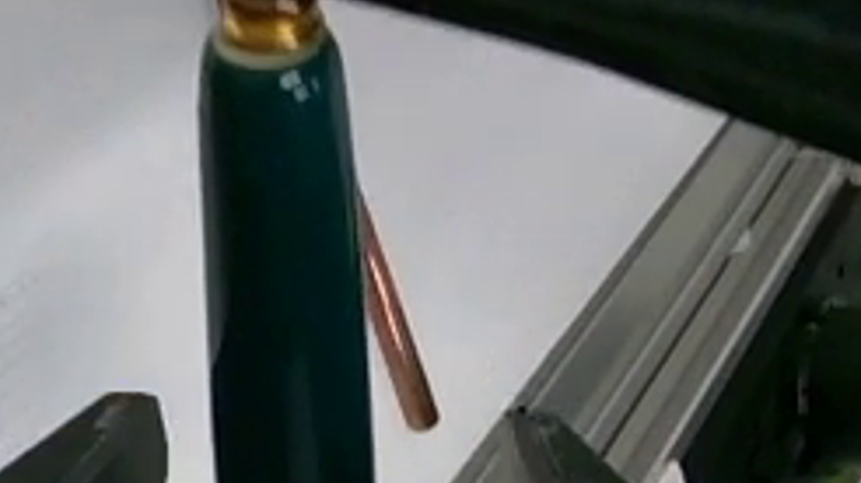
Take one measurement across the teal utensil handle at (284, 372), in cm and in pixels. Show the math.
Real size ≈ 1.4 cm
Edges: (213, 376), (367, 368)
Size in pixels = sqrt((367 - 213)^2 + (376 - 368)^2) = 154 px
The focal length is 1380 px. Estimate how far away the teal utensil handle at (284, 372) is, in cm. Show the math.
Distance from the camera = focal length * real size / size in pixels = 1380 * 1.4 / 154 = 12.5 cm
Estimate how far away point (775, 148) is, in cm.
53.8
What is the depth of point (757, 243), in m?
0.518
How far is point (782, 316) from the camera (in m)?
0.511
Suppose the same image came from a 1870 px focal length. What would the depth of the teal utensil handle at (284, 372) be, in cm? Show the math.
Distance from the camera = focal length * real size / size in pixels = 1870 * 1.4 / 154 = 17.0 cm
